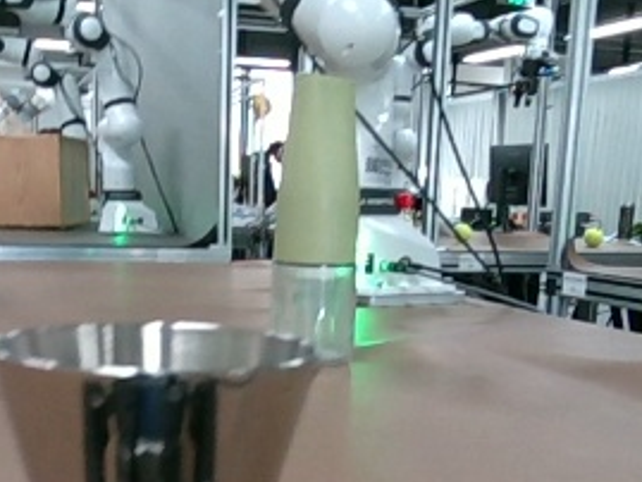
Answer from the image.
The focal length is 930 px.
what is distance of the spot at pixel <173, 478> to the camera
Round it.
~11 centimeters
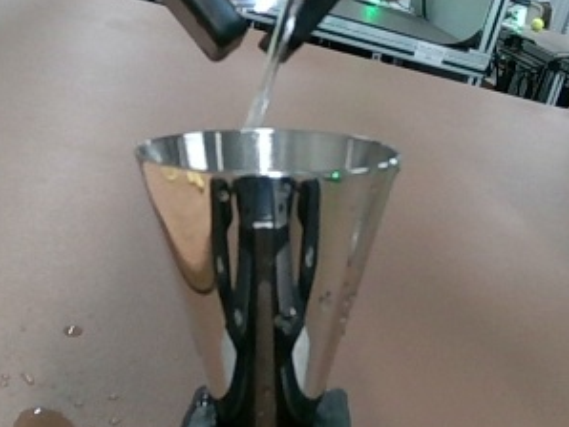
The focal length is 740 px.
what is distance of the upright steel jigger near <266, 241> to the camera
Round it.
~11 centimeters
